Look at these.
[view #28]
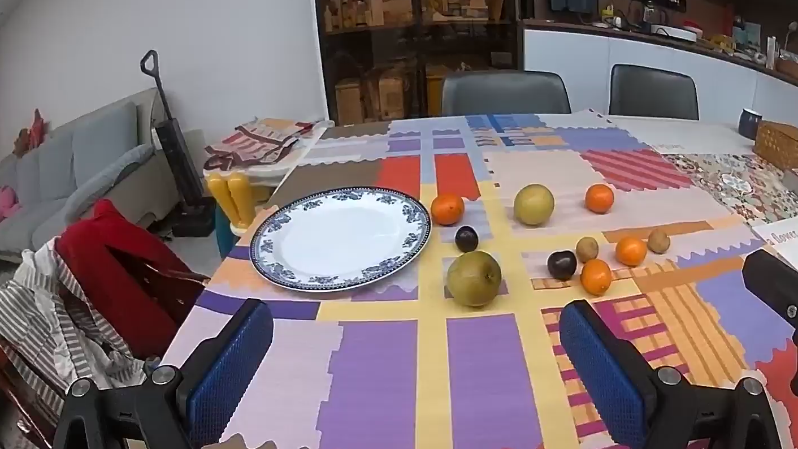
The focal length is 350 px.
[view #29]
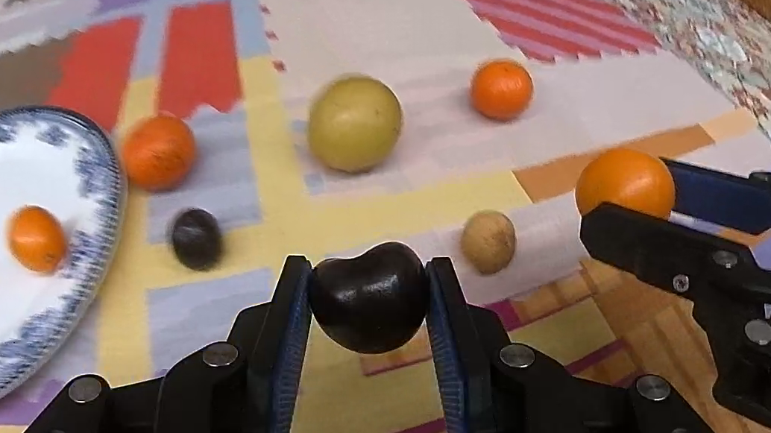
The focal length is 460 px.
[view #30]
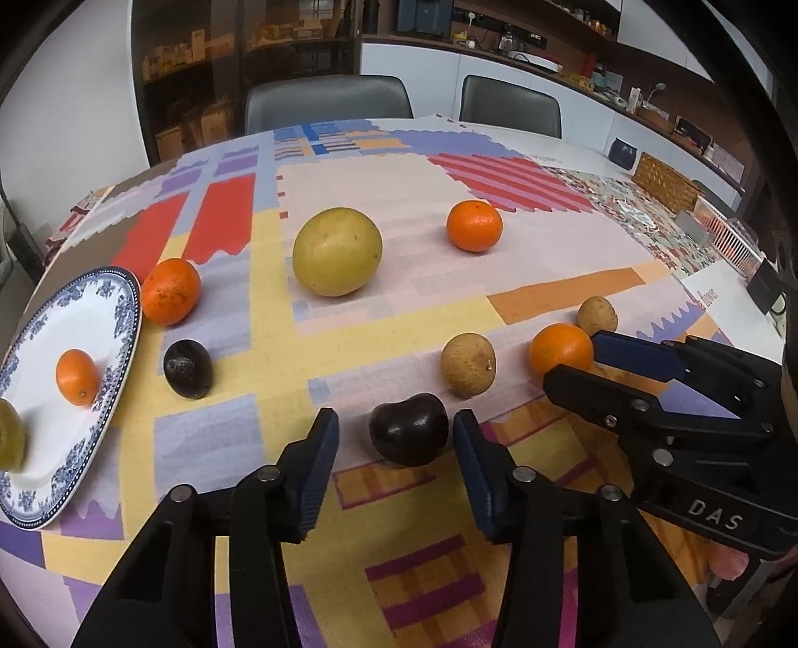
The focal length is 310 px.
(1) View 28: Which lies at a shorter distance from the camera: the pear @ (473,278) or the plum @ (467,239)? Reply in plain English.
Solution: the pear
